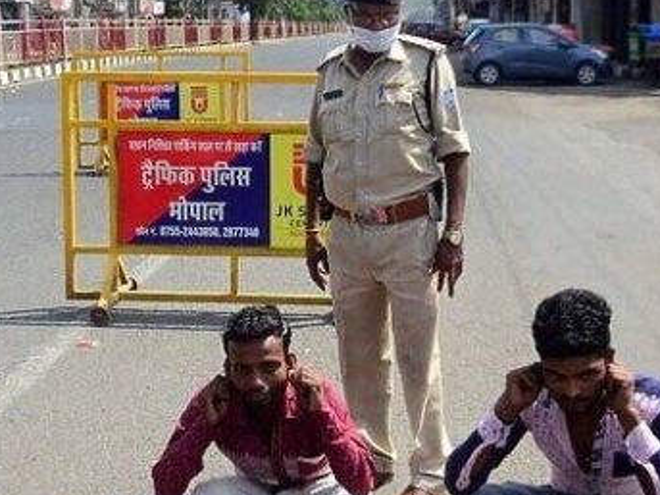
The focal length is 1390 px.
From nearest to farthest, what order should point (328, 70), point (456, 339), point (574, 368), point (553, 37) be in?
point (574, 368)
point (328, 70)
point (456, 339)
point (553, 37)

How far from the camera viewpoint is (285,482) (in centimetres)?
432

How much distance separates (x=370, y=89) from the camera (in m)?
4.94

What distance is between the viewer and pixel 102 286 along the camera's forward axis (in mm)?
8903

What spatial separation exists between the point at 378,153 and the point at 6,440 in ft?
7.19

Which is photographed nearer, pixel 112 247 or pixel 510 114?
pixel 112 247

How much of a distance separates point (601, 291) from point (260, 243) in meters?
2.33

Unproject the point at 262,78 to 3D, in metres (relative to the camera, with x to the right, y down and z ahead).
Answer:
(-0.42, -1.05, 8.69)

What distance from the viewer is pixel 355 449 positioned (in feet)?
13.6

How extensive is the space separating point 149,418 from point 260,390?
2375 mm

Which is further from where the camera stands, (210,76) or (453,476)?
(210,76)

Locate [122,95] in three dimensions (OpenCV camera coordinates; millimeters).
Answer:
(-1936, -1415, 13095)

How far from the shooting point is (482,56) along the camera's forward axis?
34683mm

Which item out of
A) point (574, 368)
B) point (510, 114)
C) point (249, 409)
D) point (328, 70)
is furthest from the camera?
point (510, 114)

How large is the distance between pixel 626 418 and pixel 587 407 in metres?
0.18

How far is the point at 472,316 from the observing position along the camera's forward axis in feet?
27.7

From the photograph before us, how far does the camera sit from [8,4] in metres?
74.2

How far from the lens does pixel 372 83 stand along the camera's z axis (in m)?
4.93

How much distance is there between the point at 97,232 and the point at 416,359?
22.6ft

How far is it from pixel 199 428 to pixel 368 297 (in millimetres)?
1230

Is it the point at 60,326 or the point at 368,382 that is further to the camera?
the point at 60,326

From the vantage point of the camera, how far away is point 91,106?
2295 cm

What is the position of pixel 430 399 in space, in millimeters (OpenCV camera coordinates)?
(373, 566, 5145)
